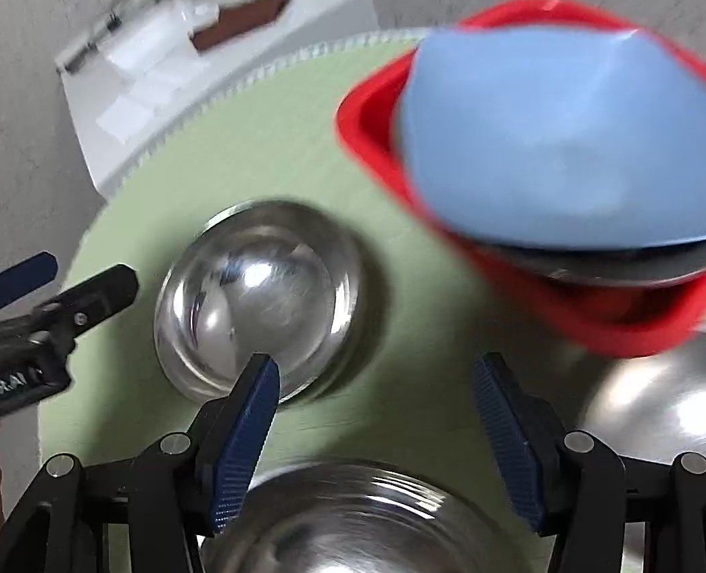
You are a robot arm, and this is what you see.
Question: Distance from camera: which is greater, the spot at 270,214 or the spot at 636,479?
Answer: the spot at 270,214

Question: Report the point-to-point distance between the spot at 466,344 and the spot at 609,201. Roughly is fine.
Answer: around 11 cm

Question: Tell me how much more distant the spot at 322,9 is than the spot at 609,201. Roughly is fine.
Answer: around 43 cm

